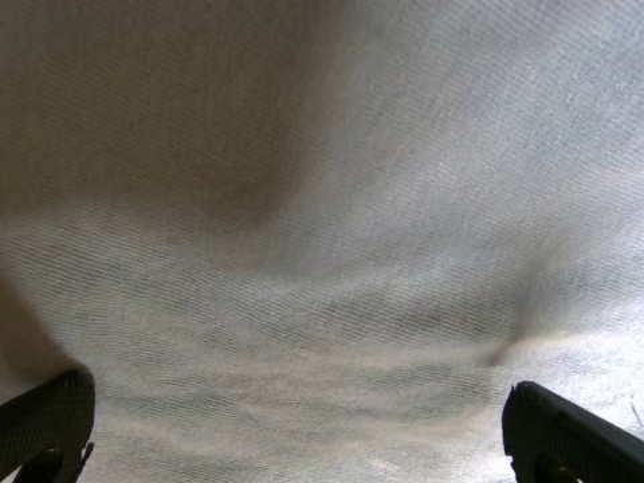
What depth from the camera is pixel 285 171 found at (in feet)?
0.253

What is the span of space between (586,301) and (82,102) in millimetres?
109

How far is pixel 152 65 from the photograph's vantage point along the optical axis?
66 mm

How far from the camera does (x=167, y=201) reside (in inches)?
3.04

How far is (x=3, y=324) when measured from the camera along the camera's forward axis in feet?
0.283

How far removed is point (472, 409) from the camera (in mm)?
115

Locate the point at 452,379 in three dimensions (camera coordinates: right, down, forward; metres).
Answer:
(0.032, 0.034, 0.108)

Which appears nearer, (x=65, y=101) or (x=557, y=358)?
(x=65, y=101)

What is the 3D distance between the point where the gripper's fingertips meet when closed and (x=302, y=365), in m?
0.008

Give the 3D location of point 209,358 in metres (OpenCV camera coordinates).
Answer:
(-0.025, 0.026, 0.097)

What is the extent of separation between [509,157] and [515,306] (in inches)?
1.42

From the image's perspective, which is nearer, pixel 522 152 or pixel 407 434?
pixel 522 152

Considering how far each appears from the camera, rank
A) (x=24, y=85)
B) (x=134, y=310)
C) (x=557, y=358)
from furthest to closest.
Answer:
(x=557, y=358)
(x=134, y=310)
(x=24, y=85)

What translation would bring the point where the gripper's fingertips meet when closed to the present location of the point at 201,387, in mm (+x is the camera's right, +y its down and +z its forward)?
(-23, 0, 6)

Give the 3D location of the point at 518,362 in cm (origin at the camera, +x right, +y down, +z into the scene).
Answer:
(4.8, 3.0, 10.8)

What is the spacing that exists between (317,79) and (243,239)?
0.032 meters

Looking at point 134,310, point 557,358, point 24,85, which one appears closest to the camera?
point 24,85

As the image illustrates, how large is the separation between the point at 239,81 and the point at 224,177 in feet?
0.055

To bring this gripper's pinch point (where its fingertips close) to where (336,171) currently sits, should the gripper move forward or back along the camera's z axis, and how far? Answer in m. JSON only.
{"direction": "back", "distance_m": 0.017}

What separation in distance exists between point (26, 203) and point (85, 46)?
3.0 cm

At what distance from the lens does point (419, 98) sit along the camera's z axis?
74mm

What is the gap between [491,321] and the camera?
0.100 metres

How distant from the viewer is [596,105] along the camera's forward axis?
0.078 m

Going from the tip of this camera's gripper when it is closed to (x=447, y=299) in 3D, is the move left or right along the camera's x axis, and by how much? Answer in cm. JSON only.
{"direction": "right", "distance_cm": 3.2}

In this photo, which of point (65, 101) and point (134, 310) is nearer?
point (65, 101)

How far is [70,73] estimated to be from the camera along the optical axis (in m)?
0.065

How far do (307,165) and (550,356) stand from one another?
0.256 feet
